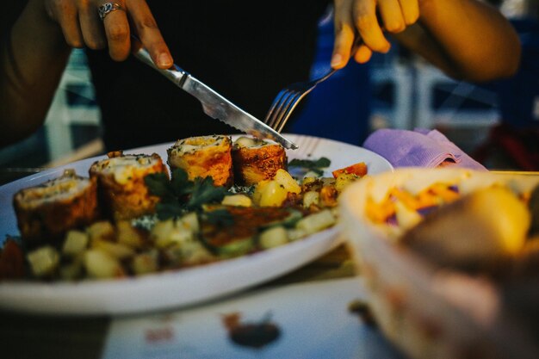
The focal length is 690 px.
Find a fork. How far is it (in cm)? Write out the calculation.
Position in the image: (295, 96)
Edges: (265, 123), (361, 40)
Span in the image = √((361 - 265)² + (123 - 40)²) = 127 px
Real span ≈ 11.1 cm
Depth = focal length · real span / span in the image = 690 · 11.1 / 127 = 60.3 cm
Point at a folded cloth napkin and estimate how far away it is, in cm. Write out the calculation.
Position in the image: (418, 149)
Edges: (366, 139), (486, 169)
Span in the image = √((486 - 366)² + (169 - 139)²) = 124 px
Real span ≈ 10.3 cm
Depth = focal length · real span / span in the image = 690 · 10.3 / 124 = 57.3 cm
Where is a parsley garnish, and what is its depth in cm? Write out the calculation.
Position in the image: (182, 193)
Edges: (150, 192), (226, 194)
Span in the image = √((226 - 150)² + (194 - 192)²) = 76 px
Real span ≈ 5.4 cm
Depth = focal length · real span / span in the image = 690 · 5.4 / 76 = 49.0 cm
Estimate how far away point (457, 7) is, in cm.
74.2
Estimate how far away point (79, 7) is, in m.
0.585
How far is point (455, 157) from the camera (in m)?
0.548
